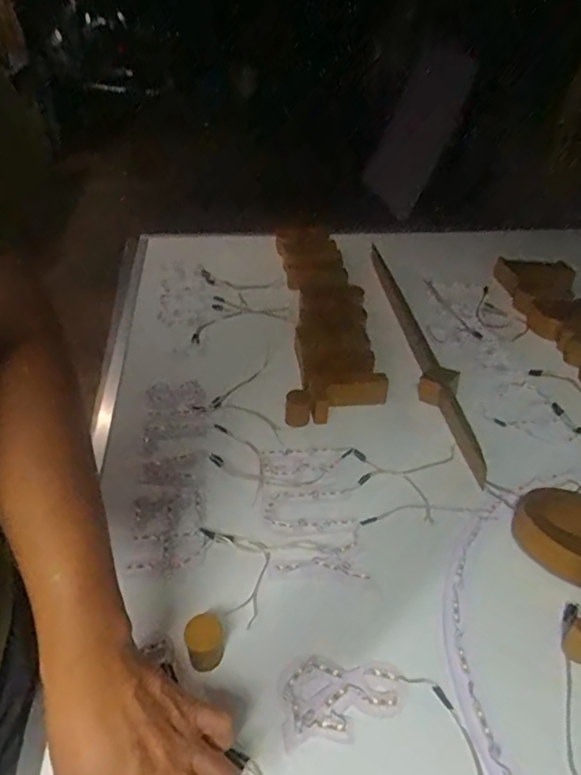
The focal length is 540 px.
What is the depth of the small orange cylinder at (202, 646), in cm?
48.0
